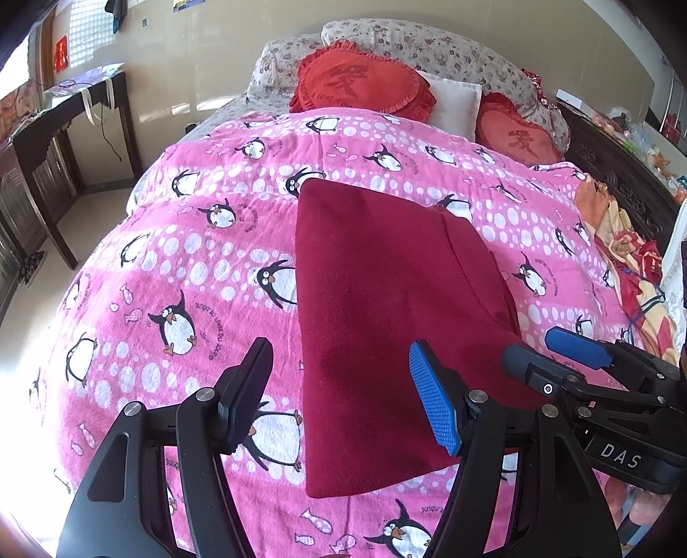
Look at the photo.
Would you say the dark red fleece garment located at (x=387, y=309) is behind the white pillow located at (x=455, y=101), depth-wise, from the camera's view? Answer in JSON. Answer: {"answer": false}
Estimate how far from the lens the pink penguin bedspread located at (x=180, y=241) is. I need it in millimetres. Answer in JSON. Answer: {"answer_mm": 241}
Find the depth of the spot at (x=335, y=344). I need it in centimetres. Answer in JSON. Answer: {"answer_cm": 15.0}
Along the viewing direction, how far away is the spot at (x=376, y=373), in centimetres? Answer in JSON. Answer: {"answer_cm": 14.4}
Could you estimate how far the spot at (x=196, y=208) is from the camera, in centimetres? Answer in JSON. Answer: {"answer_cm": 27.4}
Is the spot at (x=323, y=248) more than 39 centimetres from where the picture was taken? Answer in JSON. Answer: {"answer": false}
